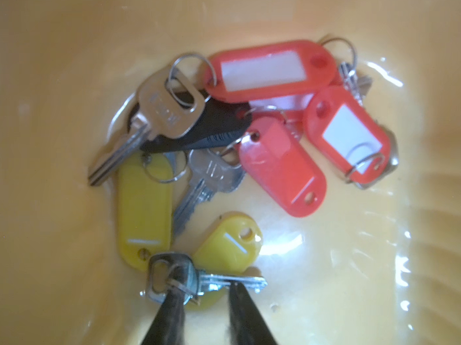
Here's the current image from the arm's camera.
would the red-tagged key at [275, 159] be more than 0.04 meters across nope
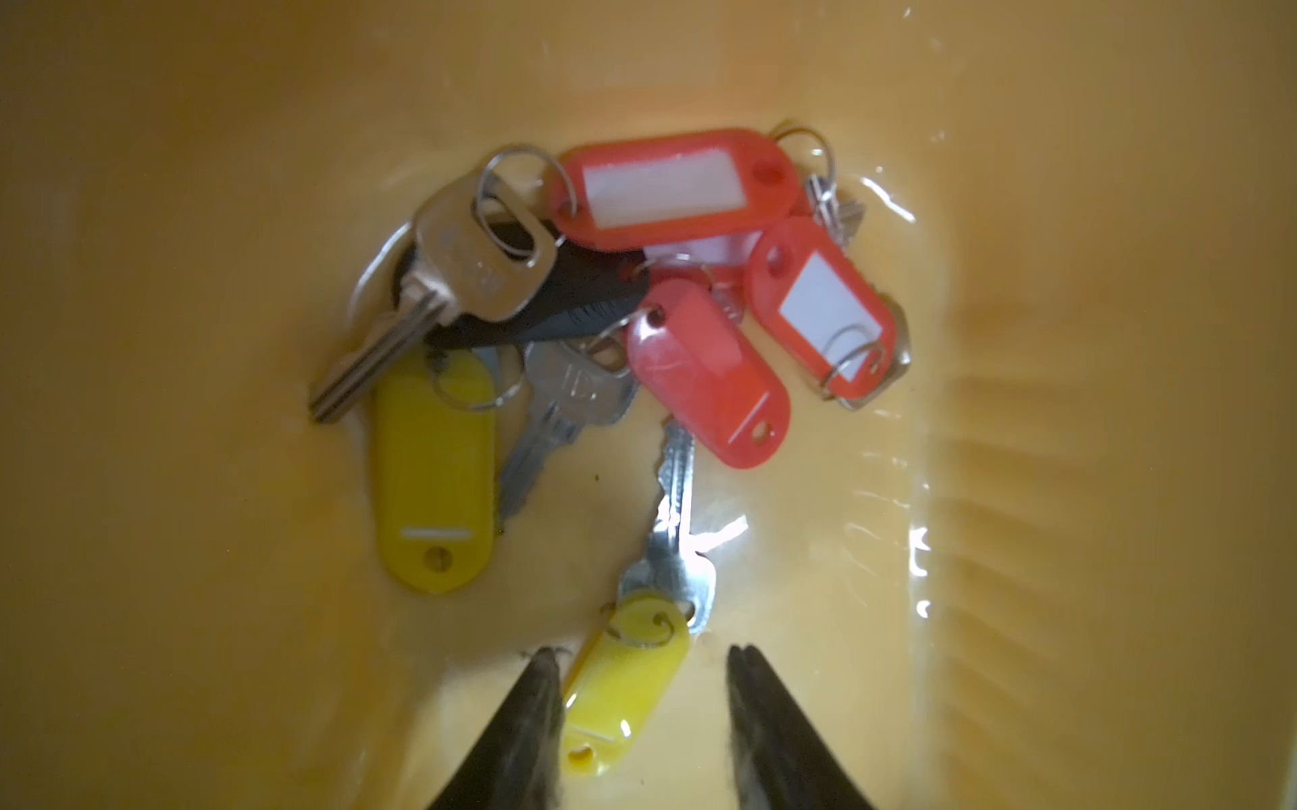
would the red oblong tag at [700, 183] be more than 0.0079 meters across yep
